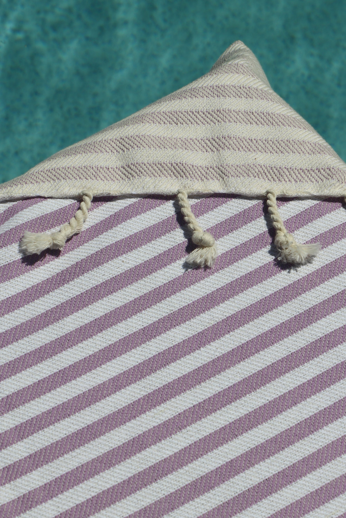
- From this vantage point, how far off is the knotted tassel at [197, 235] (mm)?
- about 586 mm
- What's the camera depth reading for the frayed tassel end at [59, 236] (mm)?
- about 590 mm
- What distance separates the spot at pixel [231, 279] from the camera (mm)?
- about 592 mm
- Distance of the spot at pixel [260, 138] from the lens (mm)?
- about 621 mm
